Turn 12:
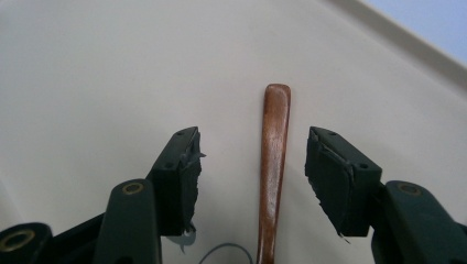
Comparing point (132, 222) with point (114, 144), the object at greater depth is point (114, 144).
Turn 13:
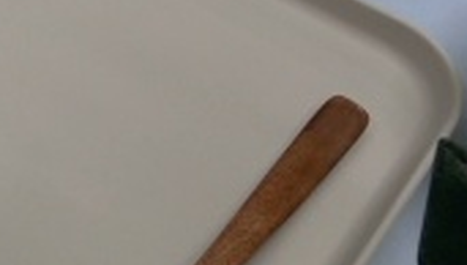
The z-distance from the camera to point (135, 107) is 20.9 cm.
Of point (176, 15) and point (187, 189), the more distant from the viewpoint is point (176, 15).
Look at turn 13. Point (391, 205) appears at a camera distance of 18.9 cm.
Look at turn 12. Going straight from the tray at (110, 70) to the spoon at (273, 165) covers 13.9 cm.
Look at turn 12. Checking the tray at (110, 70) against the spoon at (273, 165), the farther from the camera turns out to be the tray.
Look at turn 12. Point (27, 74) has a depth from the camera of 19.1 cm.
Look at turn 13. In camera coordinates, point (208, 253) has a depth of 17.3 cm.
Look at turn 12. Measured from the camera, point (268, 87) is 15.8 cm away.
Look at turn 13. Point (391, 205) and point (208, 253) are 5.8 cm apart.
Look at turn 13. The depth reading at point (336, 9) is 24.0 cm.
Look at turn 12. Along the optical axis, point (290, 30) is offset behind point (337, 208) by 9.0 cm.
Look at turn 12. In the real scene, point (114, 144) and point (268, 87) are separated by 11.1 cm, point to point.
